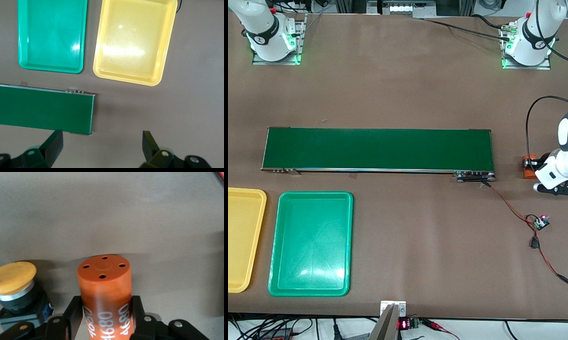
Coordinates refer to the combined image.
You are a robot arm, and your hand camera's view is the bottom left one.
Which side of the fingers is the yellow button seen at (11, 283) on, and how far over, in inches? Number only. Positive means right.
-2.8

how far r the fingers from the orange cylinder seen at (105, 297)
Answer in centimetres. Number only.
4.1

